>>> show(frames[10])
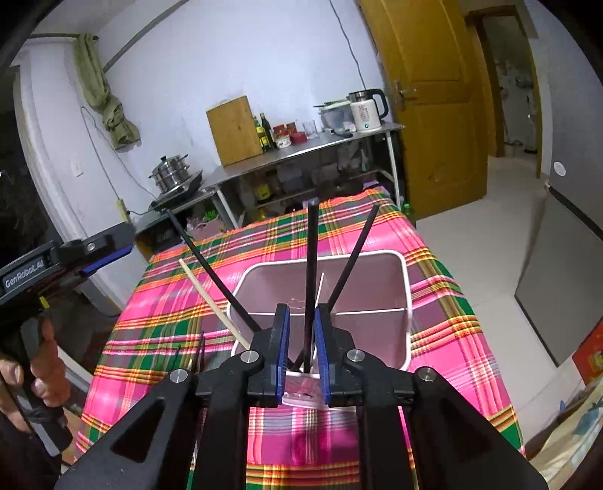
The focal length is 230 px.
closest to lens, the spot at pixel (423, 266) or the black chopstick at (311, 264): The black chopstick at (311, 264).
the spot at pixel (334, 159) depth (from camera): 148.3 cm.
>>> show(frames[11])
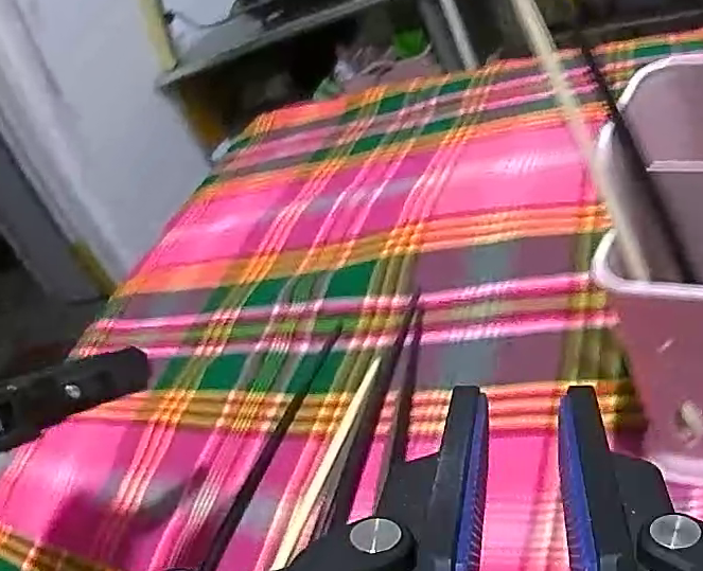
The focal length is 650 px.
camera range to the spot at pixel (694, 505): 22.3 cm.
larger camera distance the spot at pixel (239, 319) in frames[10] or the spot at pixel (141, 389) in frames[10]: The spot at pixel (141, 389) in frames[10].
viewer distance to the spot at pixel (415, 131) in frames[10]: 114.5 cm.
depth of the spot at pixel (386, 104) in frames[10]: 99.8 cm.
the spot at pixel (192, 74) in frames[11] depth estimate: 150.0 cm.
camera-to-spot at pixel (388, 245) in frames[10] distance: 38.3 cm.
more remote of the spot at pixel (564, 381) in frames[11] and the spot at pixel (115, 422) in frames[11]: The spot at pixel (115, 422) in frames[11].
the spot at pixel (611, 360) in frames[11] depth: 29.7 cm.
